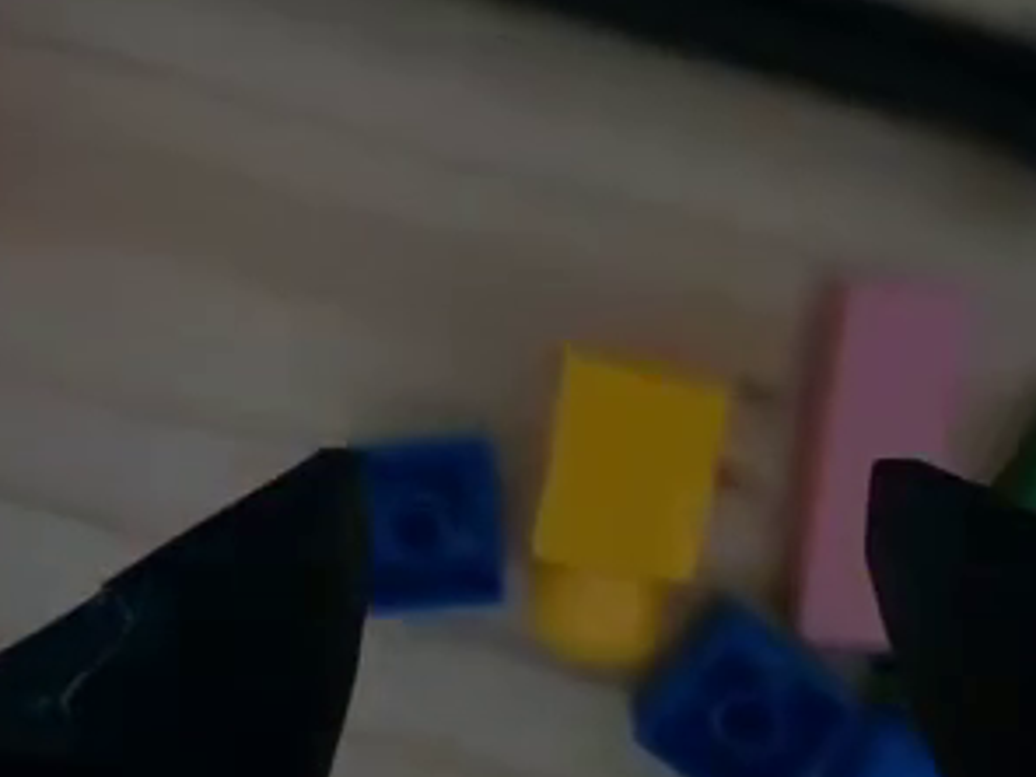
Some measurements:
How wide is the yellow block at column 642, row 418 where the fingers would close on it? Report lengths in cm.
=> Approximately 3.0 cm.
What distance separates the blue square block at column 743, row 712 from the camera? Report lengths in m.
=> About 0.224 m from the camera.
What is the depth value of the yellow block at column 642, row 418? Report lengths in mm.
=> Around 207 mm.
